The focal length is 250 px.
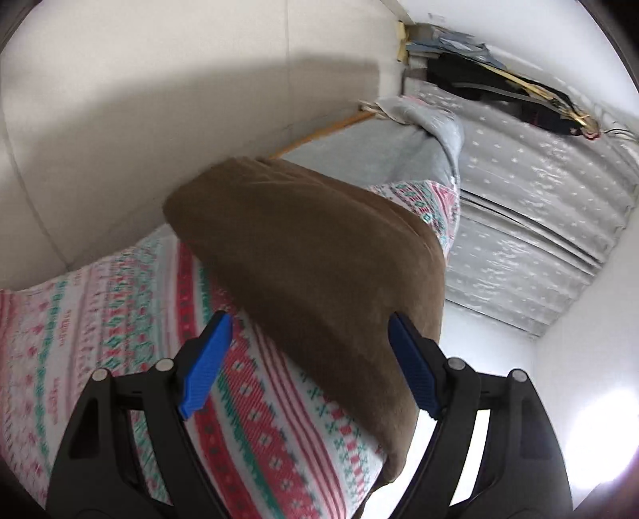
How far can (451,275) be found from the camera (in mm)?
2224

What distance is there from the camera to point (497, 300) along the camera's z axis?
2062 millimetres

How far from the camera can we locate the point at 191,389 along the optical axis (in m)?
0.06

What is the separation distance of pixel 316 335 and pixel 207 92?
0.41 metres

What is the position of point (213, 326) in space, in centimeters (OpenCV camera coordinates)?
(-4.3, 3.2, 9.9)

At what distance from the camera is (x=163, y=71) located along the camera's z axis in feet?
0.78

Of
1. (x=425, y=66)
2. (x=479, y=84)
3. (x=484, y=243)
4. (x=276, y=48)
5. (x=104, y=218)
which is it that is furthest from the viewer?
(x=484, y=243)

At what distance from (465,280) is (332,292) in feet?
8.49

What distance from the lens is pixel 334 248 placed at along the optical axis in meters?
0.14

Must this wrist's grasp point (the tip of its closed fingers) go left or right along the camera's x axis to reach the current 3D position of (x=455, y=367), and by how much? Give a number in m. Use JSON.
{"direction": "right", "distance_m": 0.049}

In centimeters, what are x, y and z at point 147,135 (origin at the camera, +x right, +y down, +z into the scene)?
(-23.6, -17.1, 27.1)

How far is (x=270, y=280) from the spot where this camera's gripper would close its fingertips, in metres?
0.03

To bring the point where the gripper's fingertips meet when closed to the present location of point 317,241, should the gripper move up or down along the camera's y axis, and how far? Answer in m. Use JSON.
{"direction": "up", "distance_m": 0.041}

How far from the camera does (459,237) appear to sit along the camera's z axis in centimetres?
193.8

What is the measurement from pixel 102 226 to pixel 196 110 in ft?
0.77

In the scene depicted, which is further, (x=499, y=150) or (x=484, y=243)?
(x=484, y=243)

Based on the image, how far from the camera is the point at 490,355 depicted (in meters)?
2.04

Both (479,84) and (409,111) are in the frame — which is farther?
(479,84)

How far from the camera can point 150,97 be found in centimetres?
24.4

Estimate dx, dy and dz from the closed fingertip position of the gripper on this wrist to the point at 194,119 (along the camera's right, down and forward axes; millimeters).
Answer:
(-191, -255, 201)

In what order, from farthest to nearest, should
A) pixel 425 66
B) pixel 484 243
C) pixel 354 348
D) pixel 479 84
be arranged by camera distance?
pixel 484 243, pixel 425 66, pixel 479 84, pixel 354 348

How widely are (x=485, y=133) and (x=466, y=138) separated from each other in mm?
160

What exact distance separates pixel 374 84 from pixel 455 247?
1.69m

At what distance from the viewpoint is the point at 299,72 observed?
49.9cm

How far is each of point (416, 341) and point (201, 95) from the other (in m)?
0.44

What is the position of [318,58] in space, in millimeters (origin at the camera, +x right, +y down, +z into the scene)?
(24, -543, 534)

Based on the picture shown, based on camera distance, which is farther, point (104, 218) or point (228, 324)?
point (104, 218)
